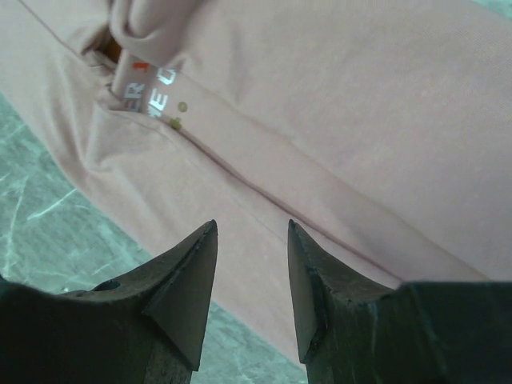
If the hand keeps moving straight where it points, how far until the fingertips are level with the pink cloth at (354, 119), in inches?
2.9 in.

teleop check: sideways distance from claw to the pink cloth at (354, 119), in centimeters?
6.0 cm to the right.

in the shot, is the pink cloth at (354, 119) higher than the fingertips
Yes.

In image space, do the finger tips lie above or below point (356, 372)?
Above.

